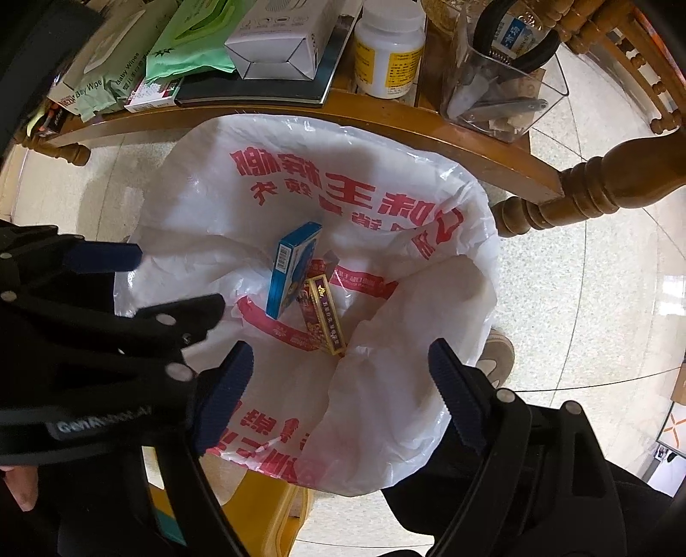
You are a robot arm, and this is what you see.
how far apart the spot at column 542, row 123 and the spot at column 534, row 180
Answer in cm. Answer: 35.7cm
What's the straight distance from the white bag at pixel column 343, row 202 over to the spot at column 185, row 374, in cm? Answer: 16.7cm
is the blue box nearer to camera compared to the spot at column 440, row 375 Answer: nope
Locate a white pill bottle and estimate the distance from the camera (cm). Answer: column 388, row 52, 12.5cm
